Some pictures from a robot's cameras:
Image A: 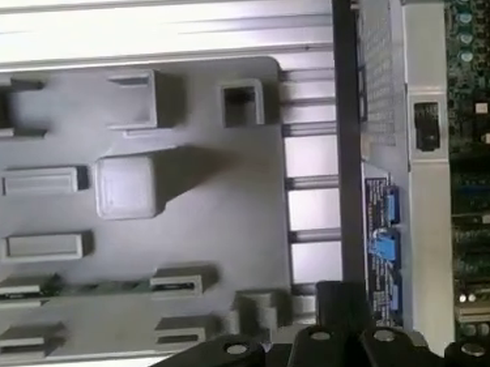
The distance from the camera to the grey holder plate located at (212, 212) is 0.379m.
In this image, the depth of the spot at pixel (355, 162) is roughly 0.357m.
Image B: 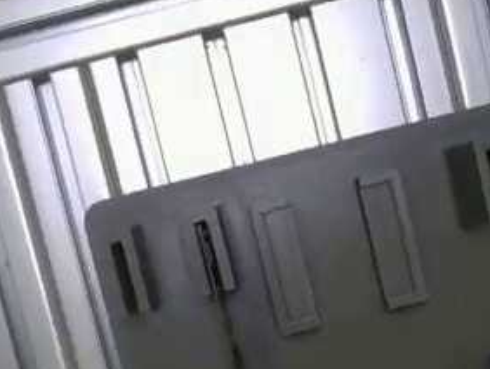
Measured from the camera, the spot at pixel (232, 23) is 0.317m away.
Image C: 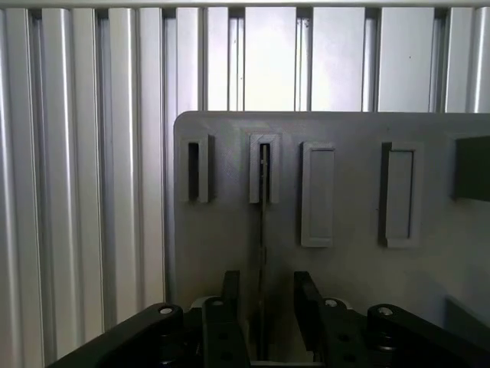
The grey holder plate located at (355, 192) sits 0.173m from the camera.
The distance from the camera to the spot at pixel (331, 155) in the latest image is 0.165m.
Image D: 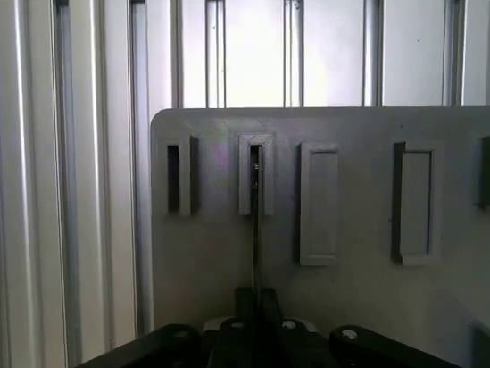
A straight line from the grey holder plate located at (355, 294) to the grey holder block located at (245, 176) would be 0.082m long.
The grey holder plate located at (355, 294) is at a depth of 0.176m.
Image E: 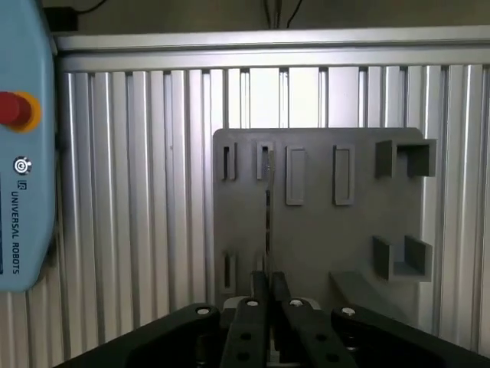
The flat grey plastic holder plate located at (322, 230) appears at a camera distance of 0.302m.
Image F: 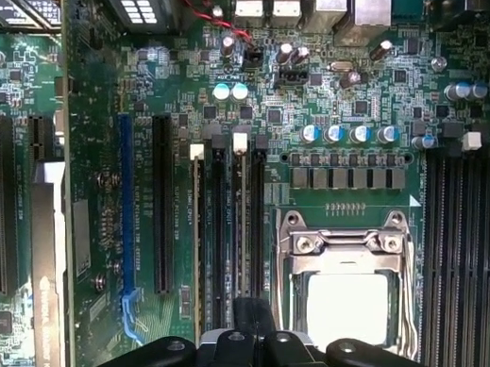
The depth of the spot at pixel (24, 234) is 0.185m.
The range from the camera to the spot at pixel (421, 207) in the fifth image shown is 0.305m.
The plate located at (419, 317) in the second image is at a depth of 0.297m.
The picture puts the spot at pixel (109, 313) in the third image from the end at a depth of 0.184m.
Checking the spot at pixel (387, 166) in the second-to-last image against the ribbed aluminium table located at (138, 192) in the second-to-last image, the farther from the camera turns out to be the ribbed aluminium table located at (138, 192) in the second-to-last image.
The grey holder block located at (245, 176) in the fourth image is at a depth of 0.160m.
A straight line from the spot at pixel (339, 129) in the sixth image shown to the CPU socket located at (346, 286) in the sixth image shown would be 0.081m long.
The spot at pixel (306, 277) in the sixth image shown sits 0.193m from the camera.
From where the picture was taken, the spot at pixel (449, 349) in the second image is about 0.296m away.
